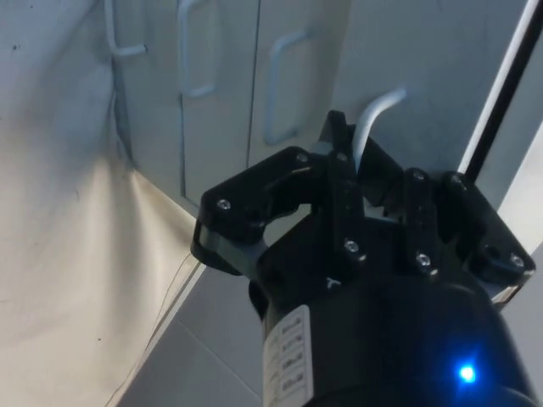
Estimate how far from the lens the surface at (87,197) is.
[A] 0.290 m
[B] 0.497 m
[B] 0.497 m

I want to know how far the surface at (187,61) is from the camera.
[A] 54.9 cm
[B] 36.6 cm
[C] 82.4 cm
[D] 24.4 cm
[B] 36.6 cm

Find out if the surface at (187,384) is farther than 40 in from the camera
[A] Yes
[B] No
[A] Yes

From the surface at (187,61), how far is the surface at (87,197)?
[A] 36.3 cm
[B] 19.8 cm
[B] 19.8 cm

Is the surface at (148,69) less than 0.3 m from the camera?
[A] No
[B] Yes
[A] No

